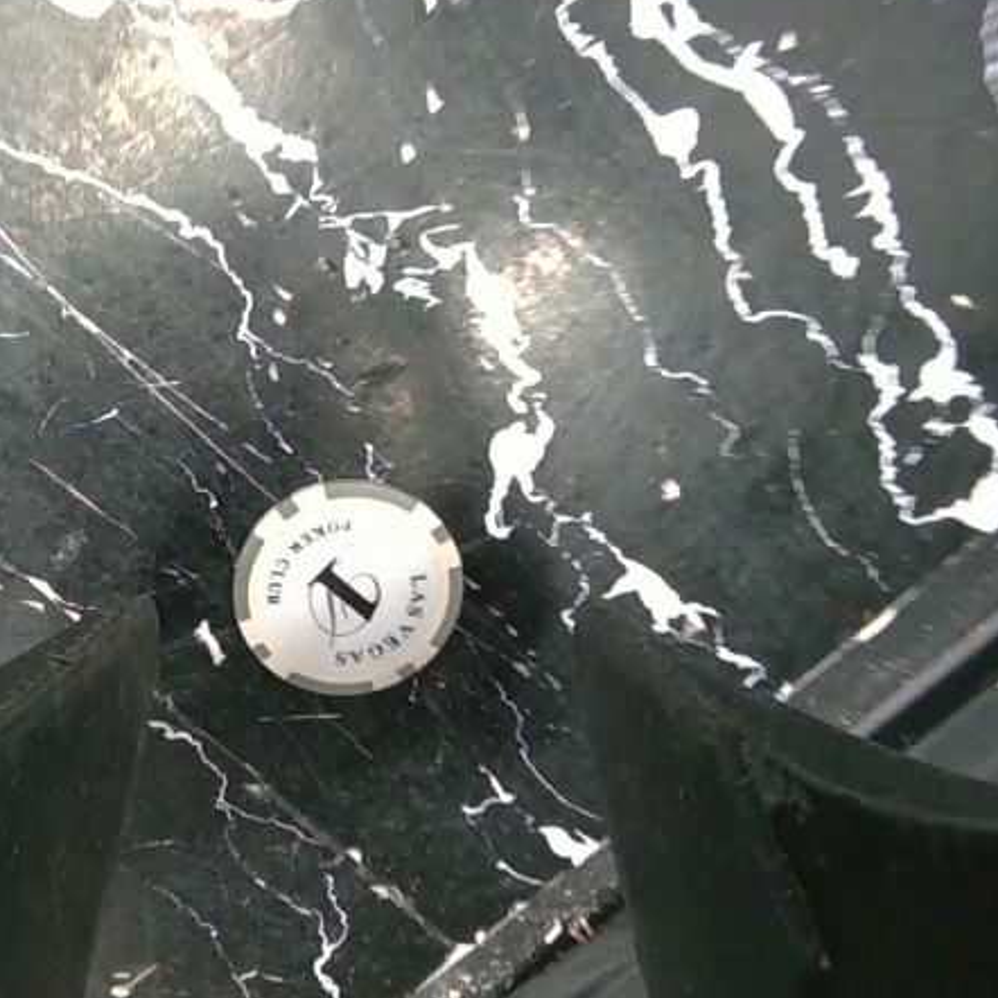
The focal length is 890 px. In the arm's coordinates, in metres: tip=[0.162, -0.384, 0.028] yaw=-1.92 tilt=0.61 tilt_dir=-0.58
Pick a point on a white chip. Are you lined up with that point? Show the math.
White chip: at (348, 576)
Spot straight below the gripper: (355, 607)
Offset right in the image ≈ -0.001 m
Offset up in the image ≈ 0.006 m
Image right, in the arm's axes = (cos(yaw), sin(yaw)) = (cos(-1.92), sin(-1.92)) = (-0.342, -0.940)
Image up, in the arm's axes = (-sin(yaw), cos(yaw)) = (0.940, -0.342)
Move = offset right · image right + offset up · image up = -0.001 · (-0.342, -0.940) + 0.006 · (0.940, -0.342) = (0.006, -0.001) m
New position = tip + move = (0.162, -0.384) + (0.006, -0.001) = (0.168, -0.385) m
Distance to move = √(0.006² + (-0.001)²) = 0.006 m
Lined up (within 0.02 m)? 0.006 < 0.02, so yes
